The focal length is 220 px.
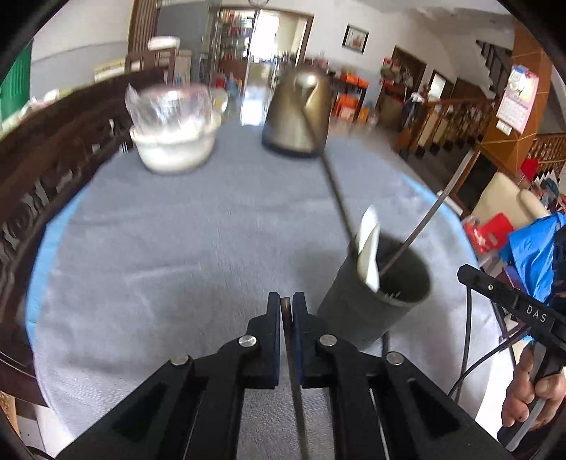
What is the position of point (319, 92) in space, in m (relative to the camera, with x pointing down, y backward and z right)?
(-0.309, -0.364, 0.076)

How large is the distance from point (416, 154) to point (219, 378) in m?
3.365

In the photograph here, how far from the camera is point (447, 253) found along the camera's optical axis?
1.109 ft

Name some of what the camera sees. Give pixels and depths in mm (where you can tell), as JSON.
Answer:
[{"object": "brass-coloured kettle", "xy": [301, 113], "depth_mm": 385}, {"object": "dark carved wooden rail", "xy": [42, 148]}, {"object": "dark grey utensil holder", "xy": [357, 318], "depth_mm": 151}, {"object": "light wooden chopstick", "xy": [296, 393]}]

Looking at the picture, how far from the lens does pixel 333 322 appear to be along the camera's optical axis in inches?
6.87

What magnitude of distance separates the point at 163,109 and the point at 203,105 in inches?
2.91

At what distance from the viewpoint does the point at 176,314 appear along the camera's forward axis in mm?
190

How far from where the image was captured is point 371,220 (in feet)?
0.496

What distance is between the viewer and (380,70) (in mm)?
3144

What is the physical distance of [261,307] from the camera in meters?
0.217

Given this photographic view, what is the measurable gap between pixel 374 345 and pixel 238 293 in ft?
0.520

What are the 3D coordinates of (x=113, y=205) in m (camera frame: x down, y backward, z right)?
(-0.061, -0.267, -0.272)

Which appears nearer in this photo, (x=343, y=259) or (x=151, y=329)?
(x=151, y=329)

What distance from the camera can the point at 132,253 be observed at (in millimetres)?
223

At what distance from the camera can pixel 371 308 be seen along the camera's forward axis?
0.137 meters

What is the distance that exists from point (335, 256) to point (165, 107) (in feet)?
1.134

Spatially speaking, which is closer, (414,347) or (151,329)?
(151,329)

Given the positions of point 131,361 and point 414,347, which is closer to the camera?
point 131,361
